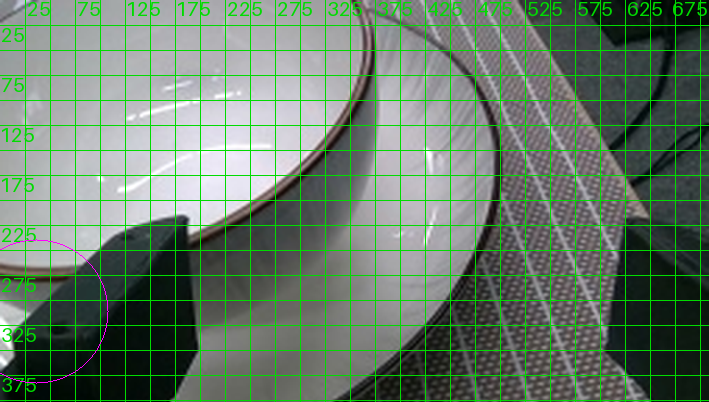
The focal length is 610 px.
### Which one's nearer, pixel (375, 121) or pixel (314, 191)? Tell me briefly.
The closer one is pixel (314, 191).

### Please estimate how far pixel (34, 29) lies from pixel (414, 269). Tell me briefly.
About 132 mm.

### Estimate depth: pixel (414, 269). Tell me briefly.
I'd estimate 174 mm.

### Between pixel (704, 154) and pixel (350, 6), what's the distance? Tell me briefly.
I'd say 1081 mm.

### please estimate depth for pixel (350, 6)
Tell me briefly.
Depth: 154 mm.

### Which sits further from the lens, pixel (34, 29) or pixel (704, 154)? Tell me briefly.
Pixel (704, 154) is further.

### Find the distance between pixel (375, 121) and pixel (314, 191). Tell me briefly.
approx 30 mm

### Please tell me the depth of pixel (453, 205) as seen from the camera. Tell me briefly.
Around 180 mm.

